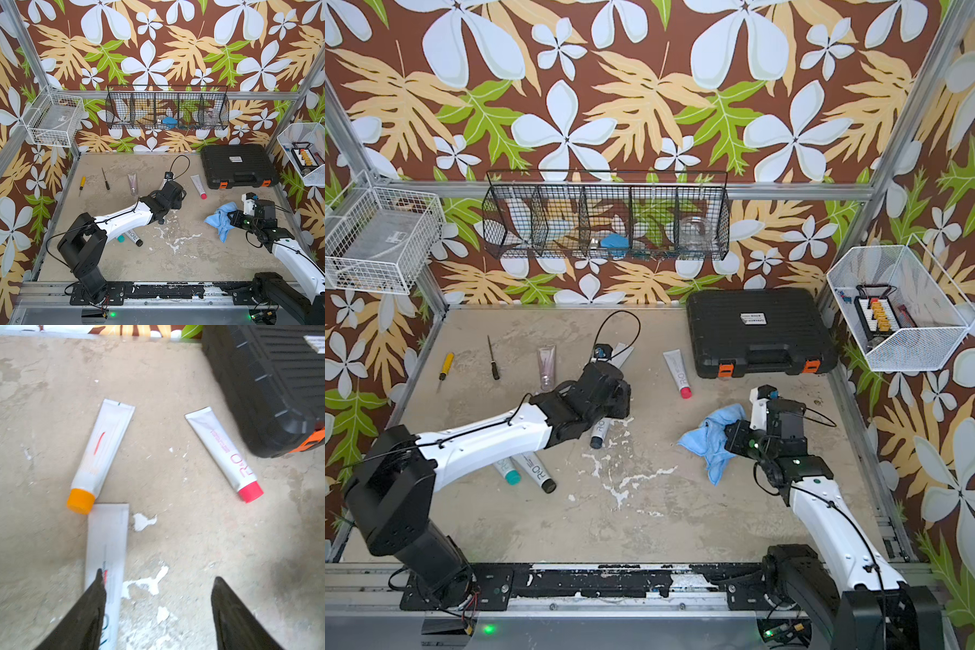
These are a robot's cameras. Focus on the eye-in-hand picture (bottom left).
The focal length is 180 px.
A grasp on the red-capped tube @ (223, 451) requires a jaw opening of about 1.4 inches.
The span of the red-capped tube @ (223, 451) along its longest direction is 6.4 inches.
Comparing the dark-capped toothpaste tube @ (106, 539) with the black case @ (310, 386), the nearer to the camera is the dark-capped toothpaste tube.
